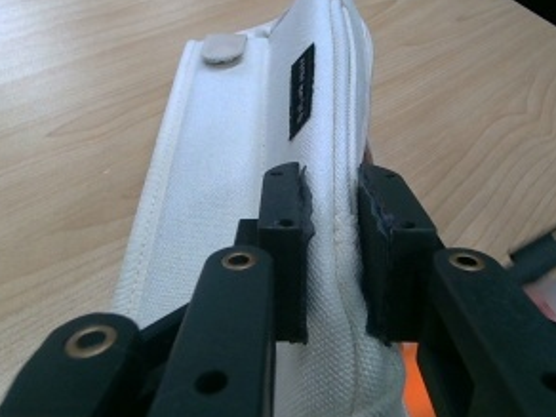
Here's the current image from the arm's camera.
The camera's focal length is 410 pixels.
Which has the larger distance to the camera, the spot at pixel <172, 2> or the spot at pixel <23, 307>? spot at pixel <172, 2>
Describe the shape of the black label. The black label is a narrow rectangle.
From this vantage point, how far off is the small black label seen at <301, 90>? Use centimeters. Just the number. 15.6
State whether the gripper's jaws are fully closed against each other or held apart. The jaws are held apart, partly open around an object.
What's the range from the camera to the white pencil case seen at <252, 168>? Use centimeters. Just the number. 19.7
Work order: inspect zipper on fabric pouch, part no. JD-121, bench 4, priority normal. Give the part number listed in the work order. JD-121
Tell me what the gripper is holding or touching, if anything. It is gripping the edge of a white fabric pouch.
